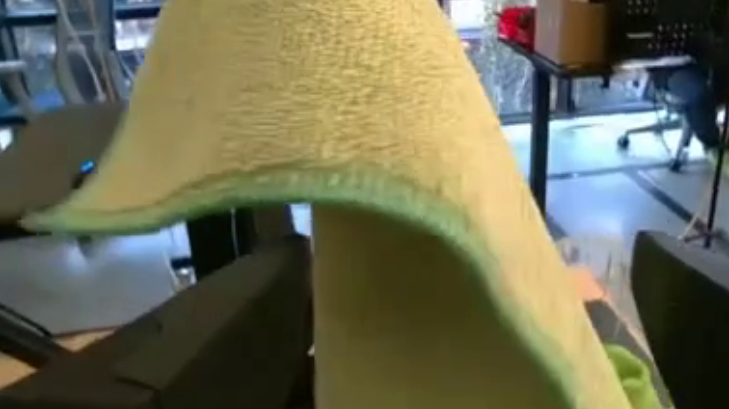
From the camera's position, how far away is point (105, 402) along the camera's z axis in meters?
0.055

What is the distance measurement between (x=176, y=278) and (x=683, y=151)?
2591 mm

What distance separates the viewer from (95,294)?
2501mm

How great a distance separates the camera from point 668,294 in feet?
0.299

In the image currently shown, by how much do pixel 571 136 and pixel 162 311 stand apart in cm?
378.8

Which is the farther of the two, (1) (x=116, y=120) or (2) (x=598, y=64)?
(2) (x=598, y=64)

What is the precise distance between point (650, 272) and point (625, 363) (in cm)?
44.7

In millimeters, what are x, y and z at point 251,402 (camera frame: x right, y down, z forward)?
(-14, 25, 84)

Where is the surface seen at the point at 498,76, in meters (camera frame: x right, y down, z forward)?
(0.785, -0.747, 3.548)

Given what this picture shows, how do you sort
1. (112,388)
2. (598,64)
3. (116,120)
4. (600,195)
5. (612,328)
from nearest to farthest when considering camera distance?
(112,388), (612,328), (116,120), (598,64), (600,195)

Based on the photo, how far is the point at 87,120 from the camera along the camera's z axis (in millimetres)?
1405

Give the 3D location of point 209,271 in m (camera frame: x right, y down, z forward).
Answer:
(-0.253, 0.108, 1.073)

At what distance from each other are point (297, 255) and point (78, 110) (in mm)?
1534

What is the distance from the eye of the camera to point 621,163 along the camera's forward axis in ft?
10.785

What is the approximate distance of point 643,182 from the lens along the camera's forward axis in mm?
3080

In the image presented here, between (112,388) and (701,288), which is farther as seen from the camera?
(701,288)

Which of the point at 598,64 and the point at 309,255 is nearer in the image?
the point at 309,255

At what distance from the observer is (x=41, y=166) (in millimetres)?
1182

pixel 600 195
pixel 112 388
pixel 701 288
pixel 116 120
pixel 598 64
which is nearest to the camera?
pixel 112 388

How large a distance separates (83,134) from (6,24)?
251.3cm

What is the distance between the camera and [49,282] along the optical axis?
2.625 m

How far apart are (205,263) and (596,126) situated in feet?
10.421

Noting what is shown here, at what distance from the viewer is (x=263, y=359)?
0.286ft
